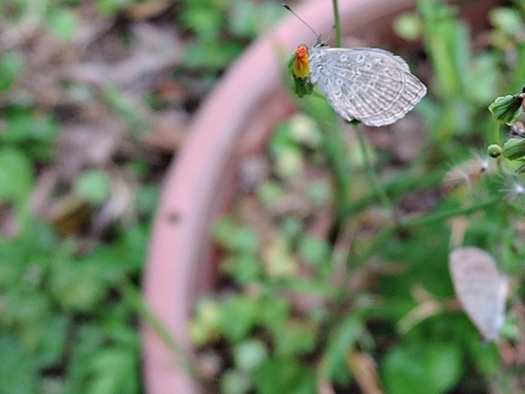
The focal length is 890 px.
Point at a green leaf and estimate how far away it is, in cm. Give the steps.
Location: (421, 371)
Opposite edges: (382, 383), (461, 361)
Span in the image = √((461 − 382)² + (383 − 361)²) = 82 px
Real span ≈ 2.5 cm
Depth = focal length × real span / span in the image = 890 × 2.5 / 82 = 27.1 cm
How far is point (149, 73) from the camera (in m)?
0.380
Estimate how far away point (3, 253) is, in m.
0.321
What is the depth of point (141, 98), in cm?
37.4
